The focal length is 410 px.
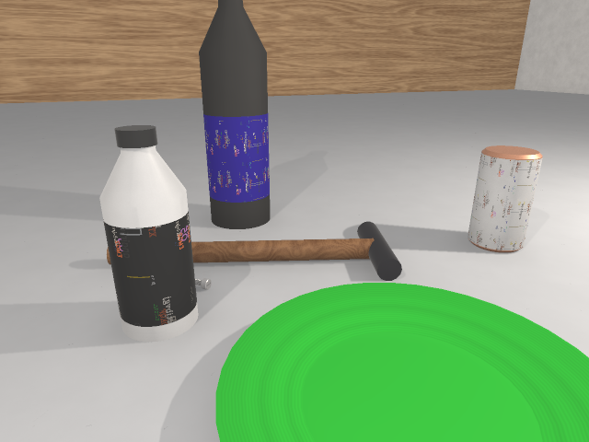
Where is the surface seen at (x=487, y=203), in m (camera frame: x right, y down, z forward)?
(0.233, -0.022, 0.501)

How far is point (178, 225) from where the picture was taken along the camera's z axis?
0.330m

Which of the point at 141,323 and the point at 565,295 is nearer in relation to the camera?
the point at 141,323

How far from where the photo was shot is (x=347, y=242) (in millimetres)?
483

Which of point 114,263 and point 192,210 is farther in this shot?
point 192,210

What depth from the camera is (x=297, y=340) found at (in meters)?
0.335

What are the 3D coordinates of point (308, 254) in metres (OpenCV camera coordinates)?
(0.016, 0.039, 0.478)

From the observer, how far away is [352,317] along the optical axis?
14.41 inches

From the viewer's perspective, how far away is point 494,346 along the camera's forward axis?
1.082ft

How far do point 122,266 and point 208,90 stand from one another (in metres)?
0.287

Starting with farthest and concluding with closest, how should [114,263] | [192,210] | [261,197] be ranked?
[192,210], [261,197], [114,263]

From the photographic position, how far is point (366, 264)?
48.3 cm

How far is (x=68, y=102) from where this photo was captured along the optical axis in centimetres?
243.2

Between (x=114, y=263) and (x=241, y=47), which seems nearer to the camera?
(x=114, y=263)

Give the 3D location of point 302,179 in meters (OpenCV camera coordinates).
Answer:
(0.016, -0.085, 0.838)

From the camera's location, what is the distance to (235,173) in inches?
21.89

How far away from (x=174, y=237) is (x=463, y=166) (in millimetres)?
791

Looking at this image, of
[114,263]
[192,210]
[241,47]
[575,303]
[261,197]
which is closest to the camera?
[114,263]

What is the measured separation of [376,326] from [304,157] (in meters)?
0.722

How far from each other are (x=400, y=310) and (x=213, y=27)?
400mm

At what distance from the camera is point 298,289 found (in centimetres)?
43.0

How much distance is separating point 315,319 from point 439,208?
0.394 meters

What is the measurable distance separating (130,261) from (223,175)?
257 millimetres
